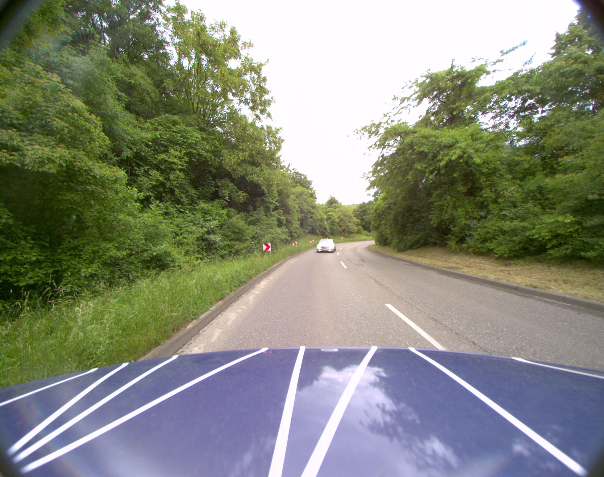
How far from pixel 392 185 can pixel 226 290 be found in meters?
12.3

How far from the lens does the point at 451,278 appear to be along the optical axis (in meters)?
7.99

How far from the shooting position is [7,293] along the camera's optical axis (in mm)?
3086

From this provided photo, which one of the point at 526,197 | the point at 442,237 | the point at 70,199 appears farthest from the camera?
the point at 442,237

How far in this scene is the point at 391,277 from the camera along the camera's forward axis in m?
8.55

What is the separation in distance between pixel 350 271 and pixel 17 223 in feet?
32.2

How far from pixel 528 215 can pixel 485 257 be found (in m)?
2.23

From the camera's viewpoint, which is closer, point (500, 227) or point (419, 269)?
point (500, 227)

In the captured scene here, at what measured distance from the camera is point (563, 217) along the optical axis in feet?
21.9

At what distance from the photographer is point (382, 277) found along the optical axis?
8.62m

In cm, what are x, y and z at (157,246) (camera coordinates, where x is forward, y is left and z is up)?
(735, 505, -19)

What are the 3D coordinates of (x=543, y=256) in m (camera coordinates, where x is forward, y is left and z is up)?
(7.21, -8.17, -0.53)

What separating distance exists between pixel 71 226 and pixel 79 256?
55 cm

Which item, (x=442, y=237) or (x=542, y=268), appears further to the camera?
(x=442, y=237)

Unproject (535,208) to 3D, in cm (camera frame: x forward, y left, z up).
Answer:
(847, -926, 128)

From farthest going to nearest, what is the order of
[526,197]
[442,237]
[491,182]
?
[442,237]
[491,182]
[526,197]

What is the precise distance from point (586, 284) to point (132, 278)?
11934mm

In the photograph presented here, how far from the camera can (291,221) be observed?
84.7 feet

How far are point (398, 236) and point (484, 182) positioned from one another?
378 inches

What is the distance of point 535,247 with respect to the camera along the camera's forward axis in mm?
7129

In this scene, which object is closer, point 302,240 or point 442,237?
point 442,237

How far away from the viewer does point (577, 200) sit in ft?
18.5

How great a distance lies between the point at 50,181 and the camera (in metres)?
2.85
